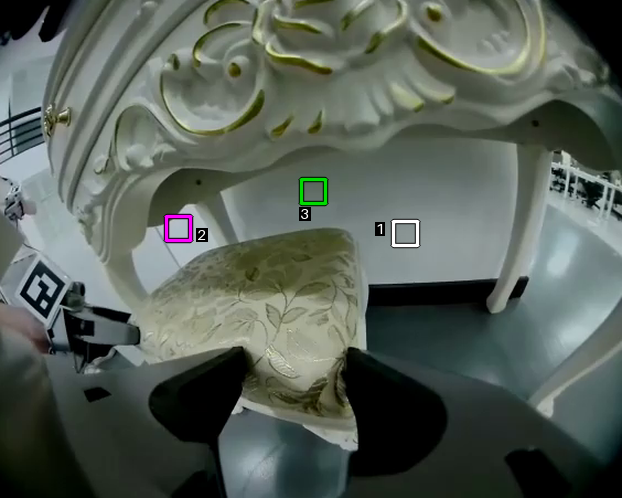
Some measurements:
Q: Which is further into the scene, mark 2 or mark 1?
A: mark 2
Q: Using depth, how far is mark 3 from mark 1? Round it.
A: around 29 centimetres
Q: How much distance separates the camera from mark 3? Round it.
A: around 47 centimetres
